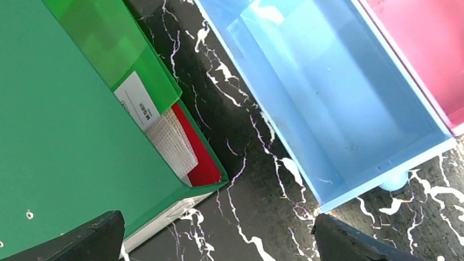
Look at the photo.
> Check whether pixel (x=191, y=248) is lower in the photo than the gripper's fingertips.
yes
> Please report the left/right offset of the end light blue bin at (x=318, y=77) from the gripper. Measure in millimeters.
72 mm right
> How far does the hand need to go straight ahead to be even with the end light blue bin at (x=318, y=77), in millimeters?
139 mm
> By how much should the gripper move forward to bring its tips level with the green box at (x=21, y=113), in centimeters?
11.3 cm
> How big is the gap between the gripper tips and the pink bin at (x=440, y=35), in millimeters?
194 mm
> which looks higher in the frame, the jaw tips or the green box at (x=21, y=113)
the green box at (x=21, y=113)
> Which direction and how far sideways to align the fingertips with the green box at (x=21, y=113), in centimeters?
14.7 cm left
